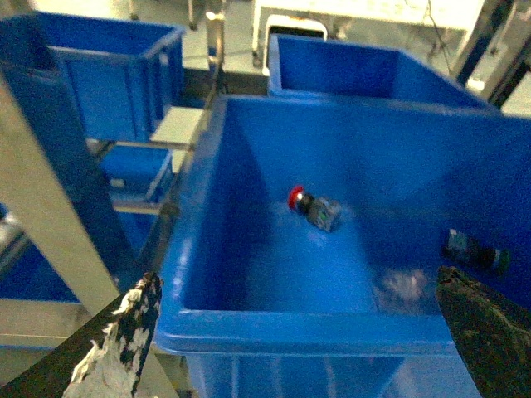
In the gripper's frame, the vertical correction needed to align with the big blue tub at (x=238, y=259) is 21 cm down.
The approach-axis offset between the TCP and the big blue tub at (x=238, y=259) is 26 cm.
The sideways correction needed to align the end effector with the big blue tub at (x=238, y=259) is 5 cm to the left.
